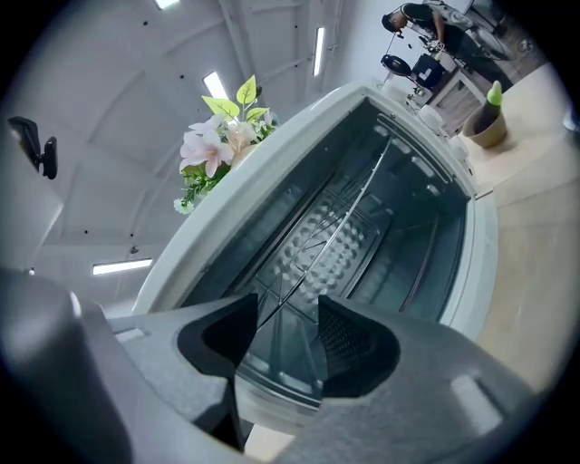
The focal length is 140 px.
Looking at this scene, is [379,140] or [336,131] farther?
[379,140]

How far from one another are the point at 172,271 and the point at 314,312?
12.90 inches

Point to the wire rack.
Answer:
[337, 230]

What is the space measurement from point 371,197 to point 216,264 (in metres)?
0.322

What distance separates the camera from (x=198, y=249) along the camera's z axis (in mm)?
76

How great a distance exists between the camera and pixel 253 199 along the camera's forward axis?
0.088 meters

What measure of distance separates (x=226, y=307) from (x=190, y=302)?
5.5cm

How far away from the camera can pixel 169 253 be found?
0.235 ft

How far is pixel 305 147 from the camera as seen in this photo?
10.0 centimetres

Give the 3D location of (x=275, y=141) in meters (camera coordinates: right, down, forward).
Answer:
(-0.008, -0.064, 0.090)

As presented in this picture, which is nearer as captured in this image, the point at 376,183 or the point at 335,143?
the point at 335,143

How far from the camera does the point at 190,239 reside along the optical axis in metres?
0.074

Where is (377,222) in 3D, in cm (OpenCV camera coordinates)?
(23.8, -1.8, 32.3)

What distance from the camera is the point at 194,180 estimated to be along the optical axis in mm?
188

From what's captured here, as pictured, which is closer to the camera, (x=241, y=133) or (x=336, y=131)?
(x=336, y=131)

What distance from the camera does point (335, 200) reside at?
1.161ft

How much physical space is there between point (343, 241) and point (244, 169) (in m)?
0.313

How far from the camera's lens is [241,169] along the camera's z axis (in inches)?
3.31
